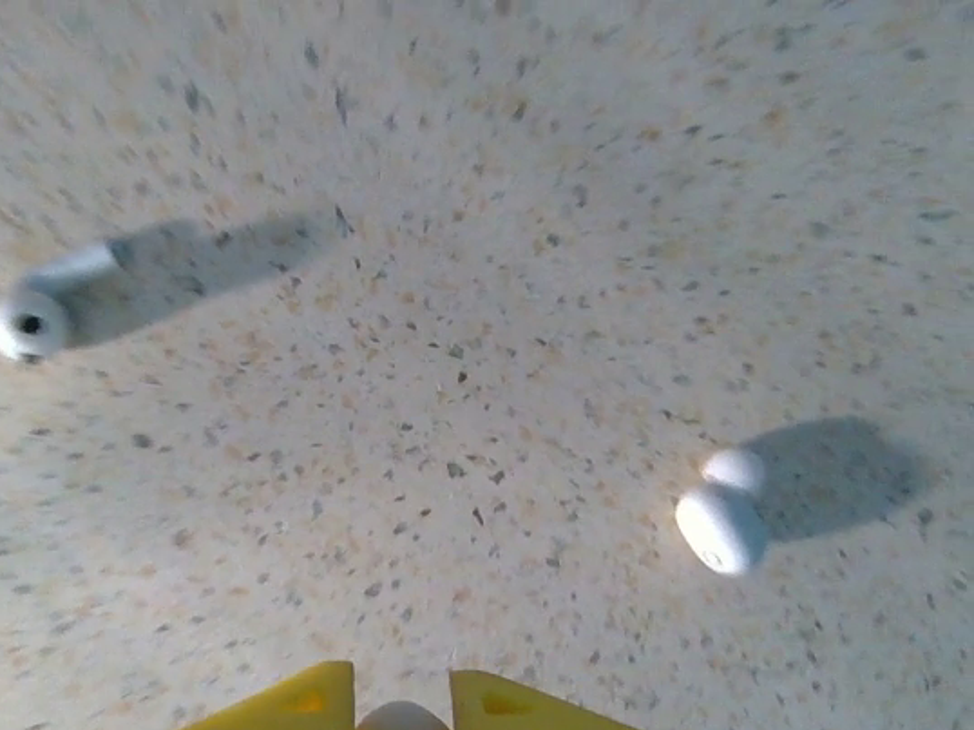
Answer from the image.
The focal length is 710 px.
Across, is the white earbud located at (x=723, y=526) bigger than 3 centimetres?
no
